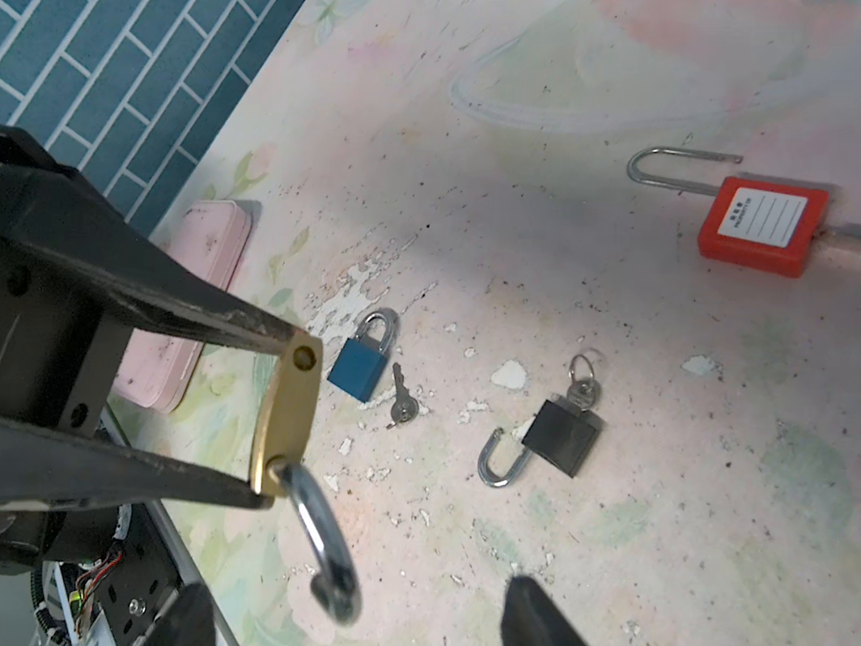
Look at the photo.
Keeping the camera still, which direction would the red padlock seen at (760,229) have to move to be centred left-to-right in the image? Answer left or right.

left

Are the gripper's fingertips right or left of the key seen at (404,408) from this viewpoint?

left

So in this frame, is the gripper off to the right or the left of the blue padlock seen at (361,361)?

left

